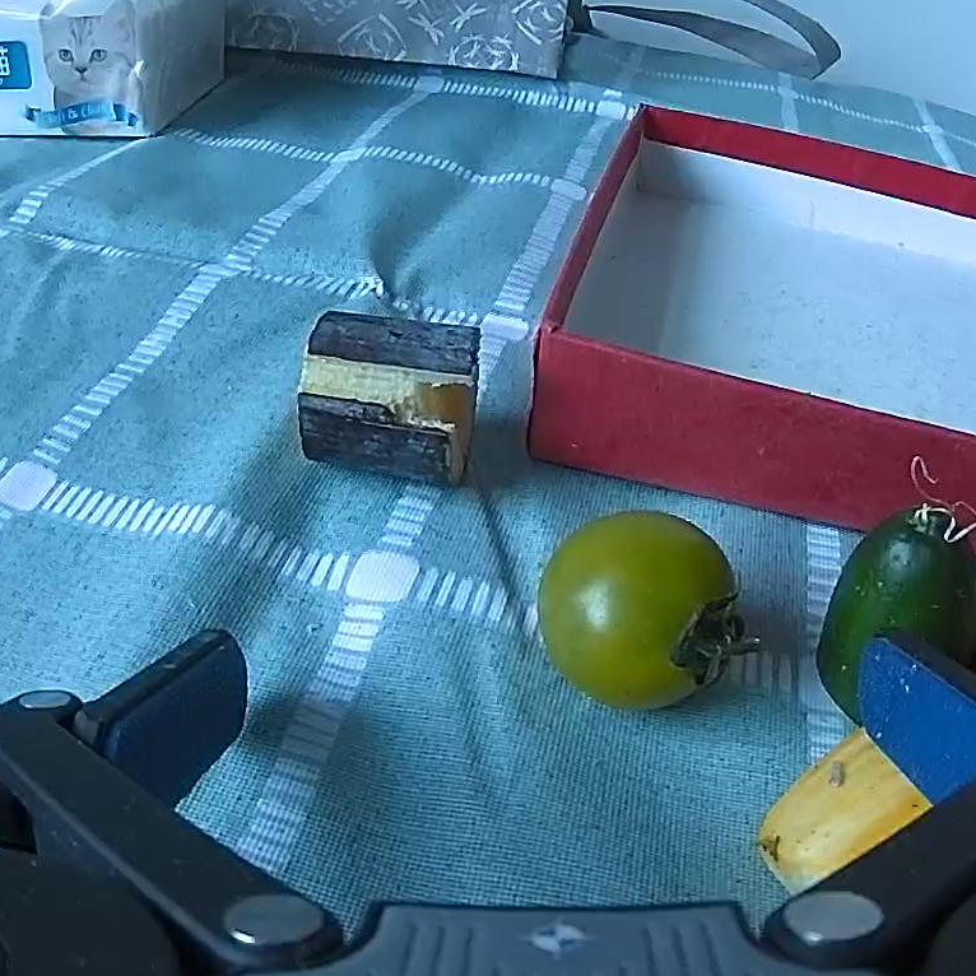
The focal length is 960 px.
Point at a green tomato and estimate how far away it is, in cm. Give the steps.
Pixel: (637, 605)
Edges: (540, 636), (737, 585)
Apparent size = √((737 - 540)² + (636 - 585)²) = 203 px
Real size ≈ 3.5 cm
Distance from the camera = focal length · real size / apparent size = 960 · 3.5 / 203 = 16.6 cm
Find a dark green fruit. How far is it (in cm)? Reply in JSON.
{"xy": [904, 602], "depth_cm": 15.7}
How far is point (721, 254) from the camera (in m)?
0.323
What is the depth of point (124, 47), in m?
0.333
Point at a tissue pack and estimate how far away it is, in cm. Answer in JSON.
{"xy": [55, 40], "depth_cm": 32.6}
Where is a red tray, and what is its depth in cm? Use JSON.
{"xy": [821, 440], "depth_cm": 19.8}
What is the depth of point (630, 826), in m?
0.146
